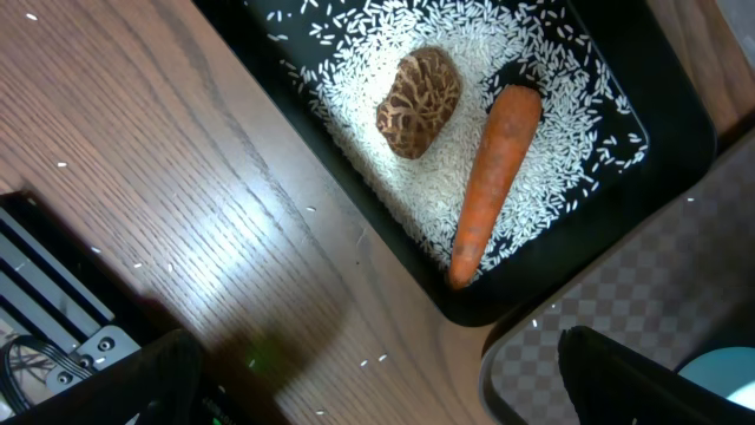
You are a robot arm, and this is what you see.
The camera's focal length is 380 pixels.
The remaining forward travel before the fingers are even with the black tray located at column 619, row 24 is seventeen centimetres.
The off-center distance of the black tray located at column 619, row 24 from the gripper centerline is fourteen centimetres right.
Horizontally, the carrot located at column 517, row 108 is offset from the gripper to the right.
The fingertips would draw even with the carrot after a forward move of fifteen centimetres.
